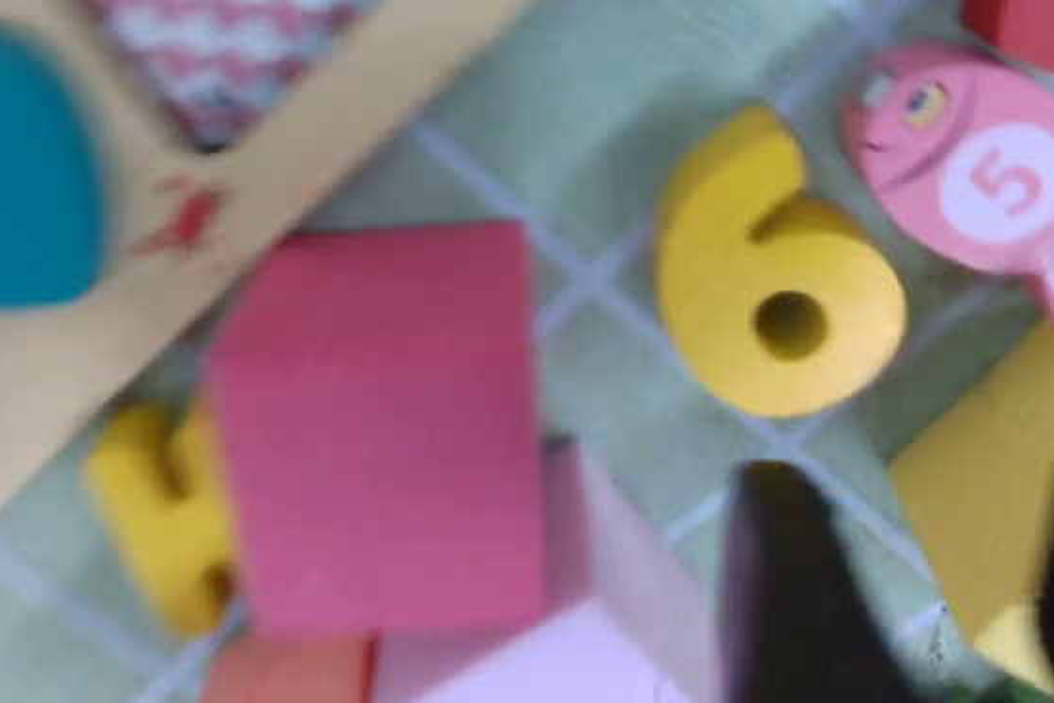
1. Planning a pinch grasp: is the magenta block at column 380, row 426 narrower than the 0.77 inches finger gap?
No.
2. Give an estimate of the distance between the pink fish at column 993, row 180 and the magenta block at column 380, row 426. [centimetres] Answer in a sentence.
The estimated distance from the magenta block at column 380, row 426 to the pink fish at column 993, row 180 is 7.4 centimetres.
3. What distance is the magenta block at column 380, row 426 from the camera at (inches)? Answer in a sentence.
The z-distance from the camera to the magenta block at column 380, row 426 is 5.0 inches.
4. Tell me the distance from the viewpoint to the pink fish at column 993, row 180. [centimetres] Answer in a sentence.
The z-distance from the camera to the pink fish at column 993, row 180 is 13.2 centimetres.
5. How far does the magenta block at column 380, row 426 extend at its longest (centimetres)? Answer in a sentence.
A ruler laid along the magenta block at column 380, row 426 would read about 5.0 centimetres.
